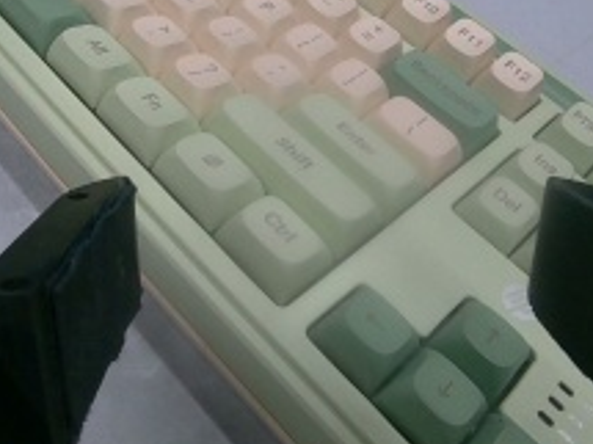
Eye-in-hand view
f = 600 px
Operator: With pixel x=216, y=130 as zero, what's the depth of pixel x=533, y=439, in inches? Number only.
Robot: -1.0
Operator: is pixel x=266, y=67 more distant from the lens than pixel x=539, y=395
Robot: yep
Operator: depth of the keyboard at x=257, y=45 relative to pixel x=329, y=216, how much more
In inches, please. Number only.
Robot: 1.3
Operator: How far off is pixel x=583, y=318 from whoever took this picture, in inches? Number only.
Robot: 3.3
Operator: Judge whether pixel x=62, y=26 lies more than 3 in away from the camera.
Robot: yep
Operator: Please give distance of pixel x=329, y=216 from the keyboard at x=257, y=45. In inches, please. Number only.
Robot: 2.5
